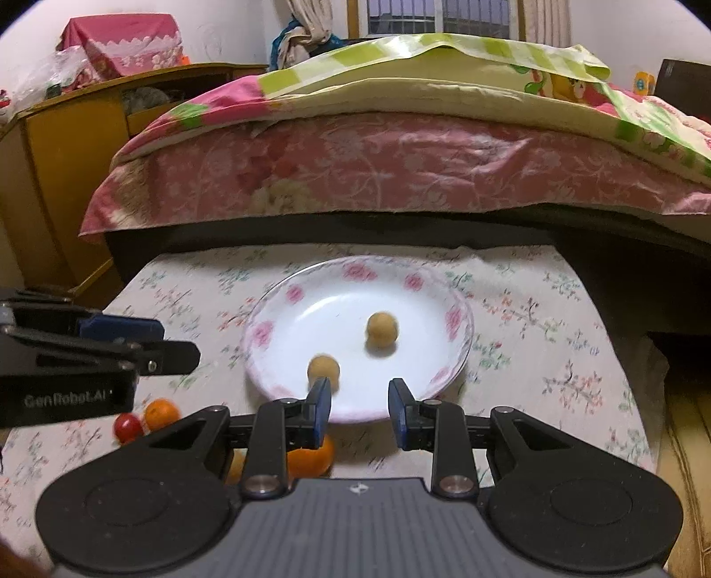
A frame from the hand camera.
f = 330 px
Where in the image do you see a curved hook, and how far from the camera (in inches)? Not in frame.
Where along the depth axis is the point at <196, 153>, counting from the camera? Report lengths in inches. 14.3 inches.
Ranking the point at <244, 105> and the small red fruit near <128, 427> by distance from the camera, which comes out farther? The point at <244, 105>.
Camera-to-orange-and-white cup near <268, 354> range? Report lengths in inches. Orange-and-white cup not found.
